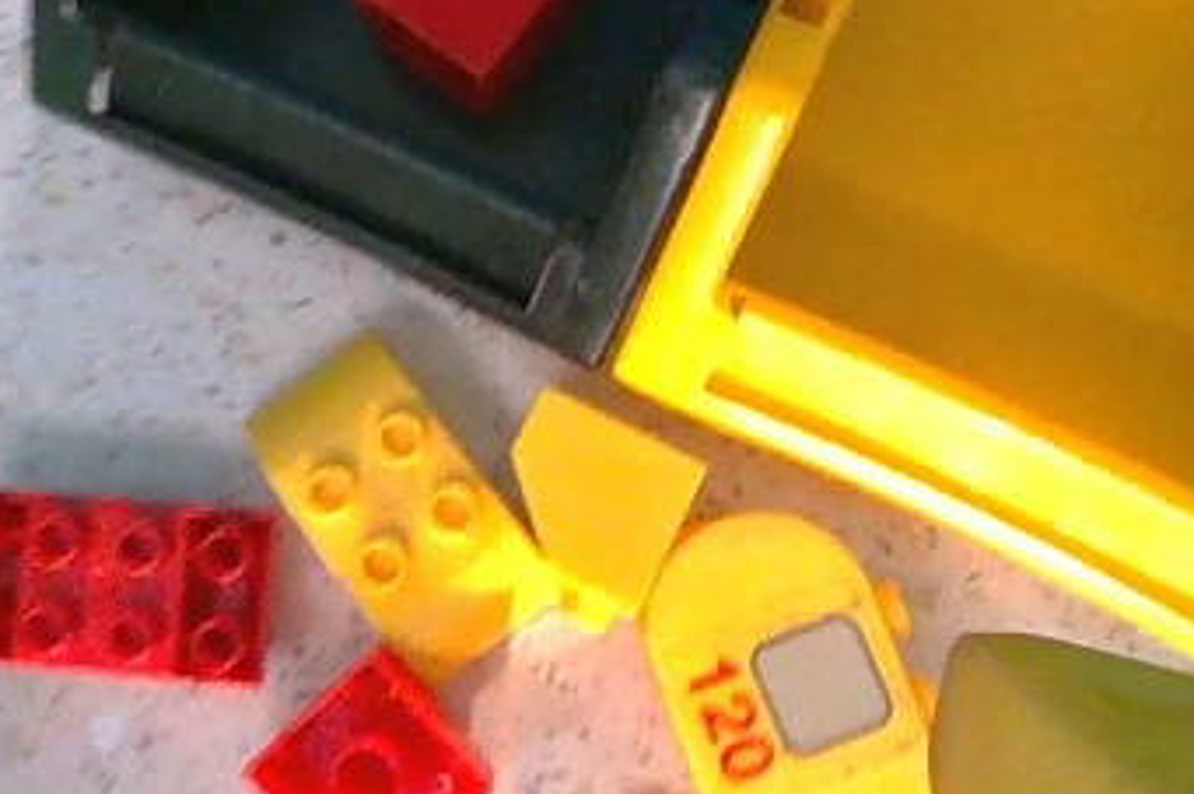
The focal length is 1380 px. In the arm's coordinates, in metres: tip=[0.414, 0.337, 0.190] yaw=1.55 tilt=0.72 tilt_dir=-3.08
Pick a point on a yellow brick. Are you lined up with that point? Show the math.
Yellow brick: at (404, 519)
Going straight down, the gripper lands at: (499, 615)
Error right in the image ~ -0.016 m
Error up in the image ~ 0.018 m
Image right, in the arm's axes = (cos(yaw), sin(yaw)) = (cos(1.55), sin(1.55)) = (0.021, 1.000)
Image up, in the arm's axes = (-sin(yaw), cos(yaw)) = (-1.000, 0.021)
Move = error right * image right + error up * image up = -0.016 * (0.021, 1.000) + 0.018 * (-1.000, 0.021) = (-0.018, -0.016) m
New position = tip + move = (0.414, 0.337) + (-0.018, -0.016) = (0.396, 0.321) m
Length of the move = sqrt((-0.018)**2 + (-0.016)**2) = 0.024 m
Lined up (within 0.02 m)? 0.024 >= 0.02, so no
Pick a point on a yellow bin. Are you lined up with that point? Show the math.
Yellow bin: at (1097, 236)
Going straight down, the gripper lands at: (499, 615)
Error right in the image ~ 0.117 m
Error up in the image ~ 0.069 m
Image right, in the arm's axes = (cos(yaw), sin(yaw)) = (cos(1.55), sin(1.55)) = (0.021, 1.000)
Image up, in the arm's axes = (-sin(yaw), cos(yaw)) = (-1.000, 0.021)
Move = error right * image right + error up * image up = 0.117 * (0.021, 1.000) + 0.069 * (-1.000, 0.021) = (-0.067, 0.118) m
New position = tip + move = (0.414, 0.337) + (-0.067, 0.118) = (0.347, 0.455) m
Length of the move = sqrt((-0.067)**2 + 0.118**2) = 0.136 m
Lined up (within 0.02 m)? 0.136 >= 0.02, so no
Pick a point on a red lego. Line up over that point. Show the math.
Red lego: at (376, 778)
Going straight down, the gripper lands at: (499, 615)
Error right in the image ~ -0.021 m
Error up in the image ~ -0.027 m
Image right, in the arm's axes = (cos(yaw), sin(yaw)) = (cos(1.55), sin(1.55)) = (0.021, 1.000)
Image up, in the arm's axes = (-sin(yaw), cos(yaw)) = (-1.000, 0.021)
Move = error right * image right + error up * image up = -0.021 * (0.021, 1.000) + (-0.027) * (-1.000, 0.021) = (0.027, -0.022) m
New position = tip + move = (0.414, 0.337) + (0.027, -0.022) = (0.441, 0.315) m
Length of the move = sqrt(0.027**2 + (-0.022)**2) = 0.035 m
Lined up before moving (within 0.02 m)? 0.035 >= 0.02, so no
